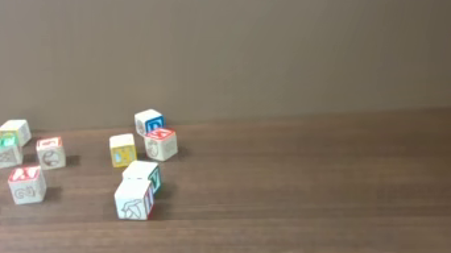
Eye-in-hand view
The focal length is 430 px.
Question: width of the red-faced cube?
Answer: Roughly 0.041 m.

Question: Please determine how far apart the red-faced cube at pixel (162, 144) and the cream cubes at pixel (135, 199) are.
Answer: Roughly 0.123 m.

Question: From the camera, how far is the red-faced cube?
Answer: Roughly 0.529 m.

